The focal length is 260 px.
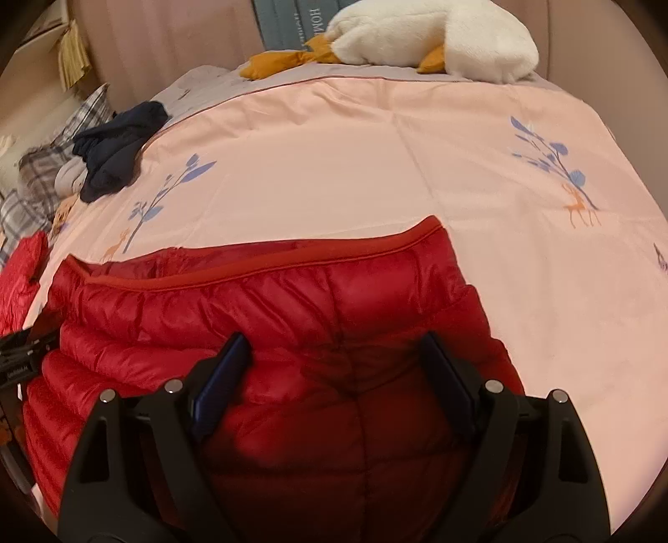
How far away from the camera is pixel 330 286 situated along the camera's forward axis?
4.38 inches

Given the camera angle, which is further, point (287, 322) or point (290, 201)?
point (290, 201)

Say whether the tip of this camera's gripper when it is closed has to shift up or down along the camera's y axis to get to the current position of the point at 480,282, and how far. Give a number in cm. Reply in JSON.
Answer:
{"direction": "up", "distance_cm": 2.5}

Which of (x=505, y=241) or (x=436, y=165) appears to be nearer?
(x=505, y=241)

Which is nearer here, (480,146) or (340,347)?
(340,347)

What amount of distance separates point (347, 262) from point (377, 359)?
0.047m

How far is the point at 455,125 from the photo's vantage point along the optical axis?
308mm

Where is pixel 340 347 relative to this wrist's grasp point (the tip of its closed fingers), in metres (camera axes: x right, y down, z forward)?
(0.002, 0.002, -0.013)

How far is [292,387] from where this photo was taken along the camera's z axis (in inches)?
4.21

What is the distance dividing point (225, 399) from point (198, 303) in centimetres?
5.3

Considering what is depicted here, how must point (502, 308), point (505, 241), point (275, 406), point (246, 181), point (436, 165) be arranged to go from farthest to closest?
point (246, 181) → point (436, 165) → point (505, 241) → point (502, 308) → point (275, 406)

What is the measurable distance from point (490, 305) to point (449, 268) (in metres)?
0.069

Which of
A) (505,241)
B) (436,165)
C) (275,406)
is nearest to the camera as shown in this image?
(275,406)

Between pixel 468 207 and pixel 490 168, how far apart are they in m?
0.085

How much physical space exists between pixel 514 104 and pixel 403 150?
0.282 meters

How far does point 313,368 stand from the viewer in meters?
0.112

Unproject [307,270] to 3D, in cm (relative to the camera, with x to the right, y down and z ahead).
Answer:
(-1.2, 0.2, 11.4)

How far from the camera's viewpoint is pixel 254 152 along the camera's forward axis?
0.350m

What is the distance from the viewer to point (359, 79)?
13.31 inches

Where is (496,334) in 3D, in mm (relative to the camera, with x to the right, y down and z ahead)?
(104, 44, 137)

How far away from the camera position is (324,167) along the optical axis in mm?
283

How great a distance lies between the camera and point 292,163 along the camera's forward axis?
30.3 centimetres

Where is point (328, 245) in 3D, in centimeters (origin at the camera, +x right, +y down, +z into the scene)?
(-0.3, -0.9, 12.0)

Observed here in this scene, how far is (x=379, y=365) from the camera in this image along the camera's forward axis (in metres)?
0.111

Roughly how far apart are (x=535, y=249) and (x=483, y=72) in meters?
0.401

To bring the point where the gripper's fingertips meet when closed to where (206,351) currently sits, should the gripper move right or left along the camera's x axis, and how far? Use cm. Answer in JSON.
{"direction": "left", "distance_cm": 6.7}

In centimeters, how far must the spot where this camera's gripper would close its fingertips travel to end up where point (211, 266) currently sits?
7.8
